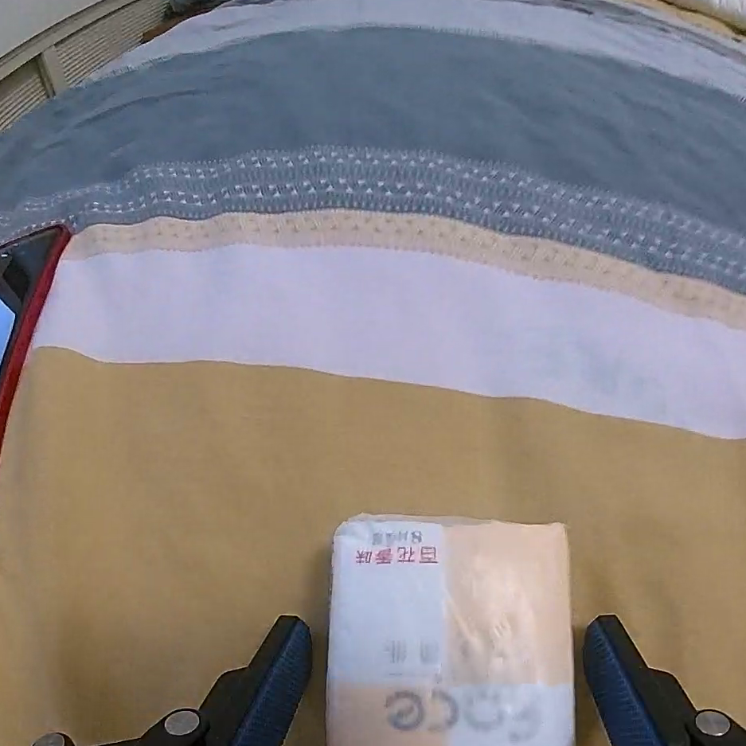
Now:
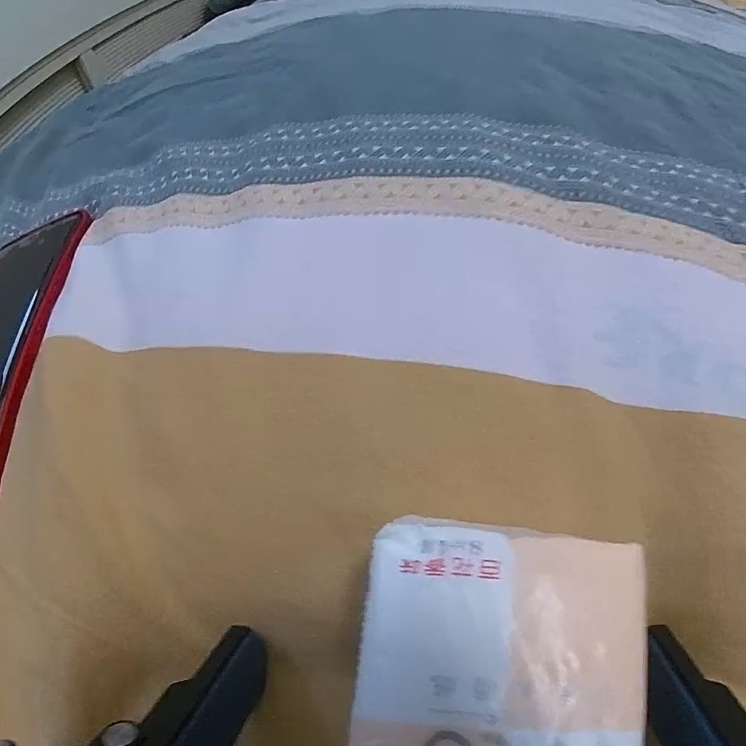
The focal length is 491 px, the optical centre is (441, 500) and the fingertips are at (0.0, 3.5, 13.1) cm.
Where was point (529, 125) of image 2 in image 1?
[479, 161]
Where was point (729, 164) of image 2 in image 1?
[659, 196]
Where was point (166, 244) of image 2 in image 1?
[150, 265]
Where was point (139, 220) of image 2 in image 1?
[121, 240]
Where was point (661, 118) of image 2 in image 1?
[599, 151]
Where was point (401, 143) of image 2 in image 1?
[365, 177]
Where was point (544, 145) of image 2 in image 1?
[491, 181]
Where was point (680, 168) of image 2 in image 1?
[613, 202]
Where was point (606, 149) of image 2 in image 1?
[547, 184]
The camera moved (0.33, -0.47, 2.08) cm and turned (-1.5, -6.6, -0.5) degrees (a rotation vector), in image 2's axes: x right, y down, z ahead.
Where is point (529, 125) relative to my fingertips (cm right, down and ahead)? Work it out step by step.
Same point in image 1: (479, 161)
Lens distortion: too large to triangulate
Depth by eye ≈ 14.9 cm
Right of the camera ≈ 3.5 cm
Down from the camera ≈ -14.8 cm
From the fingertips = (right, down, depth) - fingertips = (3.5, -14.8, 14.9) - (0.0, 3.5, 13.1) = (3.5, -18.3, 1.8) cm
Is that point where the fingertips would close? no
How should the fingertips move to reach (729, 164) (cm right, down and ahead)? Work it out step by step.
Same point in image 1: (659, 196)
Lens distortion: too large to triangulate
Depth by eye ≈ 14.1 cm
Right of the camera ≈ 12.0 cm
Down from the camera ≈ -14.0 cm
From the fingertips = (right, down, depth) - fingertips = (12.0, -14.0, 14.1) - (0.0, 3.5, 13.1) = (12.0, -17.5, 1.0) cm
Is that point where the fingertips would close? no
